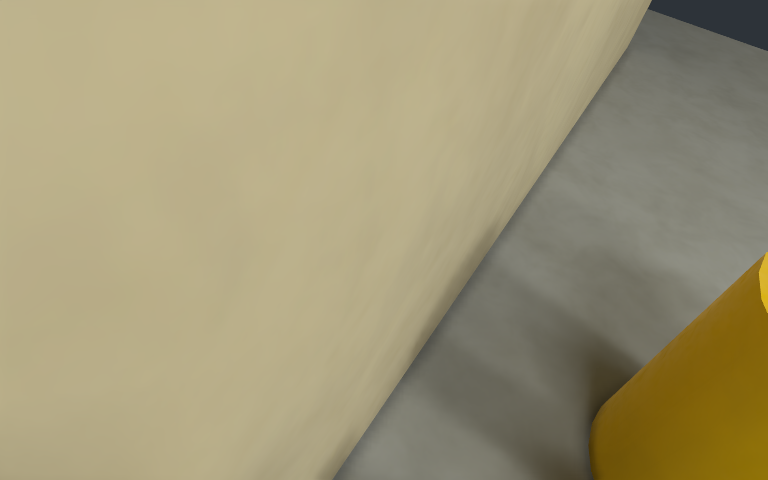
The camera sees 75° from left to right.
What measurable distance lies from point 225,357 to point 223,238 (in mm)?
106

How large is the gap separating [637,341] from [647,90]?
1.495 metres

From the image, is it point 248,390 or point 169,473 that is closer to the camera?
point 169,473

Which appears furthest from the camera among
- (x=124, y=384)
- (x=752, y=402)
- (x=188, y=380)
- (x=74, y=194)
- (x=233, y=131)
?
(x=752, y=402)

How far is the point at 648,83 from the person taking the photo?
7.890 ft

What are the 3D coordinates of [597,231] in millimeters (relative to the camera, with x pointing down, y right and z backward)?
(-28, 702, -1646)

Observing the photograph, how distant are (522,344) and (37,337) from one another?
1252 millimetres

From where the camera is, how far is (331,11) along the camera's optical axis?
0.795 feet

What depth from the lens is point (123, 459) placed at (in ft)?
0.915

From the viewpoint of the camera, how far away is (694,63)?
2628 millimetres

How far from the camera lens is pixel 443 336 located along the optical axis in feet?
4.250

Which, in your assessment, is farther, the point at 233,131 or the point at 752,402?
the point at 752,402

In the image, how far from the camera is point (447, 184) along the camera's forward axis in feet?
2.064

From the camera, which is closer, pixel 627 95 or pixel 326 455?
pixel 326 455

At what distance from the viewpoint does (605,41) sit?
4.855 feet

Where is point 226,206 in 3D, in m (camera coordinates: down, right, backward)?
(-0.016, -0.077, -0.246)

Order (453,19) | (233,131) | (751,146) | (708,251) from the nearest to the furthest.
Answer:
(233,131) < (453,19) < (708,251) < (751,146)

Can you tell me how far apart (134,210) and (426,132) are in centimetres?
30.8

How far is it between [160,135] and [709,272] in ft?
5.890

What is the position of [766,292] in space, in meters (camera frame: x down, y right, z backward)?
(0.077, 0.562, -0.736)

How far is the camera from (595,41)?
125.9 cm

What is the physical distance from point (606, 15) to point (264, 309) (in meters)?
1.198

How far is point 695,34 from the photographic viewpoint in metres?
2.898
